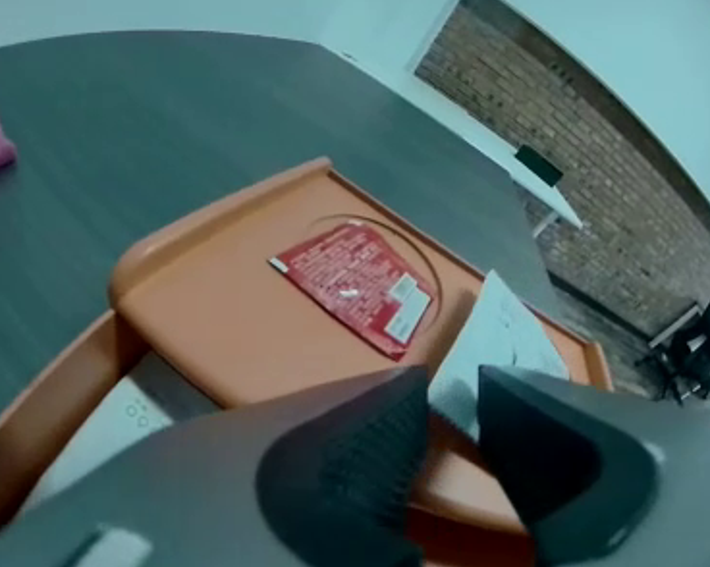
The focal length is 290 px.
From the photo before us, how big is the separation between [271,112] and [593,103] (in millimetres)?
1846

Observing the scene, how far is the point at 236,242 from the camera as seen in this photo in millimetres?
127

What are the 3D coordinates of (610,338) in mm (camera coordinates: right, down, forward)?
(2004, 556, 1803)

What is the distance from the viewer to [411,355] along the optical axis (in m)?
0.126

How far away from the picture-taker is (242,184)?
0.257 m

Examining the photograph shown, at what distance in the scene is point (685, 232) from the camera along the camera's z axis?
50.59 inches

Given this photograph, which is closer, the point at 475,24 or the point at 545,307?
the point at 545,307

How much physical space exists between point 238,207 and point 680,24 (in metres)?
2.197

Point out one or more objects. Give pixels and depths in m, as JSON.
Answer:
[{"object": "orange tray", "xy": [207, 315], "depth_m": 0.104}, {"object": "white packet", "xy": [492, 328], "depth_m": 0.131}, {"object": "red packet", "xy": [352, 282], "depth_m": 0.138}]

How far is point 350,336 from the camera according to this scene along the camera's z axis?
0.400 feet

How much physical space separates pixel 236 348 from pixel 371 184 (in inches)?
11.57

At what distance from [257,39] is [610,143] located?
194.7 centimetres

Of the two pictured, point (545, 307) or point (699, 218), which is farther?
point (699, 218)

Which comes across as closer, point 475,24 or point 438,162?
point 438,162

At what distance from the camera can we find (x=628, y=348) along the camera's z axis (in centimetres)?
181.7

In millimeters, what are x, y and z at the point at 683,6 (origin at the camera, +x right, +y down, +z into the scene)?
(1638, -1458, 443)

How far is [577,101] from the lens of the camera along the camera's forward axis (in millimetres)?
1145

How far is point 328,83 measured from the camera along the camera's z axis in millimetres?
546
